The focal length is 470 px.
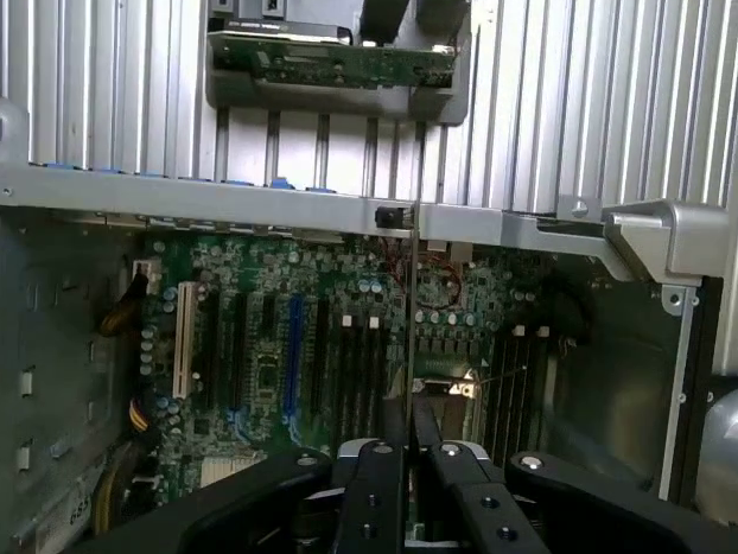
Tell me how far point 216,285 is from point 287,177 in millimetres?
102

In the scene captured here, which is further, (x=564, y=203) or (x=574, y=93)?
(x=574, y=93)

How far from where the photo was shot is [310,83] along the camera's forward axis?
0.344 meters

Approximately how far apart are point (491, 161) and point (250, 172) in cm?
19.8

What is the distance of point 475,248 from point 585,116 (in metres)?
0.155

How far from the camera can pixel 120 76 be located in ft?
1.162

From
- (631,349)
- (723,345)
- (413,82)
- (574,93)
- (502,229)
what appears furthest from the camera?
(723,345)

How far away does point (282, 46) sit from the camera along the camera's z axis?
0.961 feet

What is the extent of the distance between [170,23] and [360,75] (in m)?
0.160

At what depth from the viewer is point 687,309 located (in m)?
0.232

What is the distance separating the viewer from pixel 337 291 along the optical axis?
1.190ft

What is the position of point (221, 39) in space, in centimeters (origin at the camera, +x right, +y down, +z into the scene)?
(-9.2, -14.8, 28.9)

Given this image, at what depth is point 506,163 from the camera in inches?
15.43

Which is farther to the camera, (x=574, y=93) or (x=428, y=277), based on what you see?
(x=574, y=93)

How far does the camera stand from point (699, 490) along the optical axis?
1.369 ft

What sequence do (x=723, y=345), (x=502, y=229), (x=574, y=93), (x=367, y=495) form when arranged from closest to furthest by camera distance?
(x=367, y=495)
(x=502, y=229)
(x=574, y=93)
(x=723, y=345)

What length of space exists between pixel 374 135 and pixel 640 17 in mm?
254

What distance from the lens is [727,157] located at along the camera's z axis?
414mm

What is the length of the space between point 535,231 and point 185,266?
0.250 metres

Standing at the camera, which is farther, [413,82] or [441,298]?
[441,298]

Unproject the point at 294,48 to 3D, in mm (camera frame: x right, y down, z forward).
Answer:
(-47, -145, 294)

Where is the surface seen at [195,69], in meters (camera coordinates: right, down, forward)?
(-0.135, -0.161, 0.360)

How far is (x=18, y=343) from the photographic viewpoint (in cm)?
21.8
